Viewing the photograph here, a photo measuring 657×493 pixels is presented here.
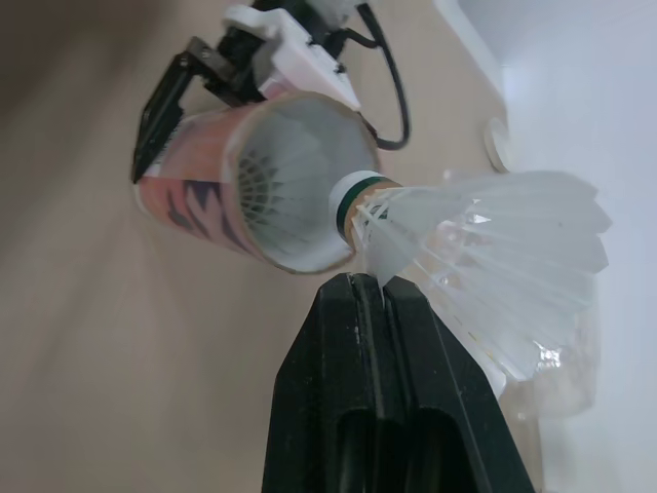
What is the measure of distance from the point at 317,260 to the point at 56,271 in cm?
14.0

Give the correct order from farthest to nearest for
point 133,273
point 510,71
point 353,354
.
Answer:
1. point 510,71
2. point 133,273
3. point 353,354

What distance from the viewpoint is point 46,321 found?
0.640 ft

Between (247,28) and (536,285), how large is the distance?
0.18m

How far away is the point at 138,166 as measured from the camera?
0.719ft

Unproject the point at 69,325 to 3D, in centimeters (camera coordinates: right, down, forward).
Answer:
(-13.2, 3.9, 20.2)

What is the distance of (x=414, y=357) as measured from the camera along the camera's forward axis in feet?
0.21

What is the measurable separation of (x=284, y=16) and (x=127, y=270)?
0.16 m

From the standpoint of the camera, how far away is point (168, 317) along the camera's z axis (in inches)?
9.41

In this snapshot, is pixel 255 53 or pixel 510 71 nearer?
pixel 255 53

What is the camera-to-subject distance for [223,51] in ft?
0.69

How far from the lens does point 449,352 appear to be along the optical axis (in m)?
0.07

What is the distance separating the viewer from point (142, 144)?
0.21m

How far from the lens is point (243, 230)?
5.68 inches

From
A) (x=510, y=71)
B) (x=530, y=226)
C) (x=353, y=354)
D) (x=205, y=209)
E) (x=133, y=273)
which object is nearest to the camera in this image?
(x=353, y=354)

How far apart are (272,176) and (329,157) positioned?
27 mm

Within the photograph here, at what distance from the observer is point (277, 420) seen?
0.06 meters

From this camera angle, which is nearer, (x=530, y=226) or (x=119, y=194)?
(x=530, y=226)

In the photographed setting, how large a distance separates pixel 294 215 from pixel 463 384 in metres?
0.13

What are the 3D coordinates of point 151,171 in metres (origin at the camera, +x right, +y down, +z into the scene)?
(-0.097, -0.042, 0.218)

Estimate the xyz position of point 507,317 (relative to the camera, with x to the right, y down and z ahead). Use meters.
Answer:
(0.048, 0.019, 0.108)

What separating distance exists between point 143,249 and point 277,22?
146 mm

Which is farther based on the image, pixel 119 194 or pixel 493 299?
pixel 119 194
